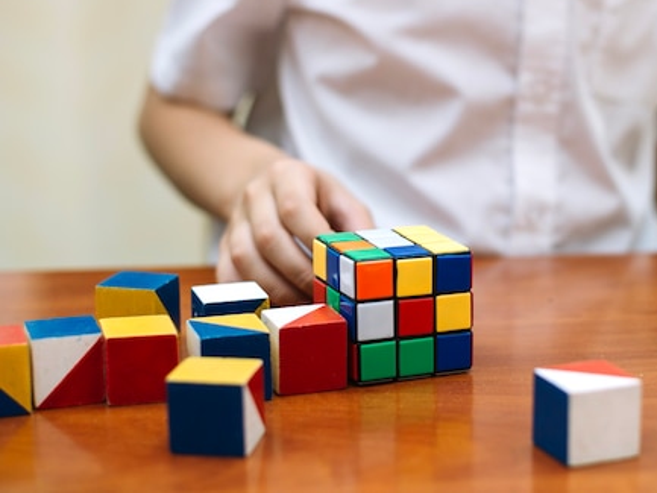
**Let me know whether the yellow wooden block near x=216, y=370 is farther from the camera than 40 centimetres.
(a) No (b) Yes**
b

**From where the camera is, is the spot at x=336, y=331 the more distant one compared to the spot at x=548, y=55?
(a) Yes (b) No**
b

**Need the farther of the spot at x=390, y=47 and the colorful puzzle cube near x=398, y=301 from the camera.
(a) the spot at x=390, y=47 (b) the colorful puzzle cube near x=398, y=301**
a

**How far is the colored wooden block near x=586, y=413 from where the picture was taken?
(a) 14.2 centimetres (b) 29.5 centimetres (c) 61.3 centimetres**
c

**does the camera sit more than 40 centimetres from the spot at x=384, y=352
(a) Yes (b) No**
a

**Please give distance of the spot at x=384, y=352 from the yellow wooden block near x=216, y=370.
(a) 9.1 centimetres (b) 4.9 centimetres (c) 2.6 centimetres (d) 16.9 centimetres**
a

